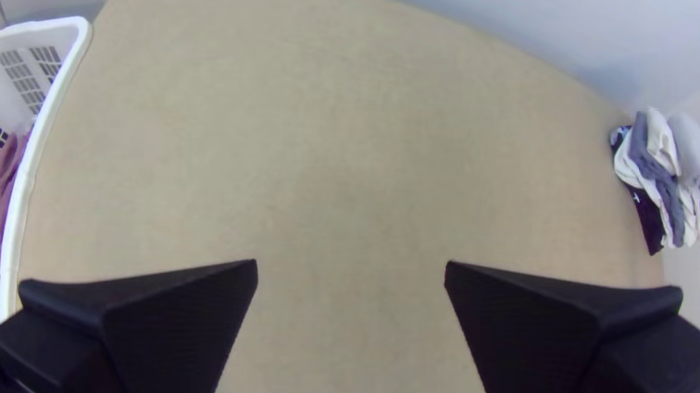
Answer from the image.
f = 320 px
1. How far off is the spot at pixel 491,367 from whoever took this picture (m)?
roughly 0.076 m
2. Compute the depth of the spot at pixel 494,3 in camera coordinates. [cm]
roughly 43.5 cm
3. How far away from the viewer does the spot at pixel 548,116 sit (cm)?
roughly 46.3 cm
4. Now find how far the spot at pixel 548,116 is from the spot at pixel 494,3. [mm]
roughly 217 mm
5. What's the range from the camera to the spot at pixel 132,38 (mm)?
roughly 291 mm
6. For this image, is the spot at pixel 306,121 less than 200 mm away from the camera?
no
